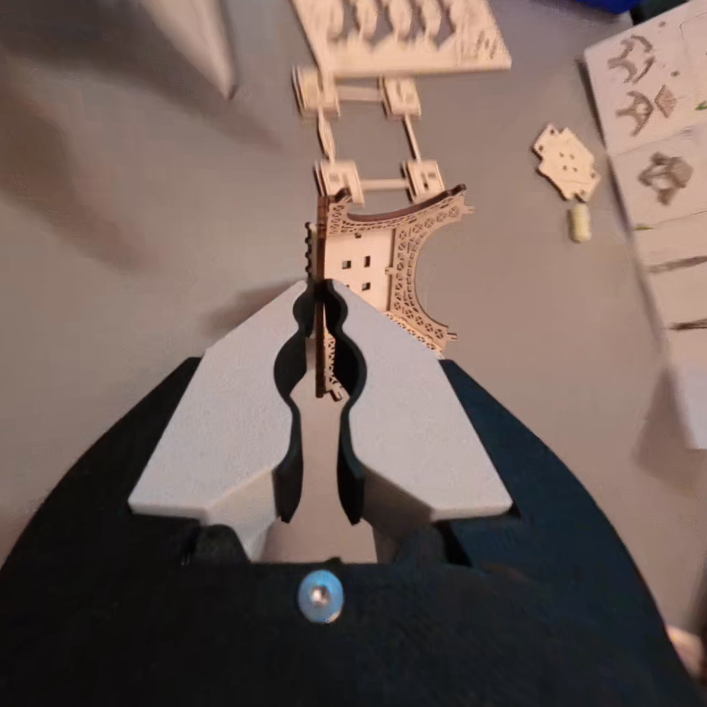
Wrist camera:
[request] distance from the wooden lattice tower-base assembly at x=390, y=260 to the point at x=619, y=205?
[reply] 10.3 inches
[request] Compute the depth of the wooden lattice tower-base assembly at x=390, y=260 in camera coordinates.
[reply] 6.6 inches
[request] Which of the point at x=397, y=165 and the point at x=322, y=253 is the camera farther from?
[reply] the point at x=397, y=165
[request] I'd like the distance from the camera to the point at x=283, y=164.
[reply] 8.2 inches
[request] If I'm looking through this camera, how far away is the point at x=689, y=355?
[reply] 11.9 inches
[request] Is the point at x=260, y=318 nearer the camera than the point at x=619, y=205, or is it the reverse?
[reply] the point at x=260, y=318
[request] What's the z-distance of the point at x=271, y=157 from the camera?
[reply] 8.1 inches
[request] How far is it from the point at x=271, y=157 over to the point at x=322, y=253?
[reply] 4.2 inches
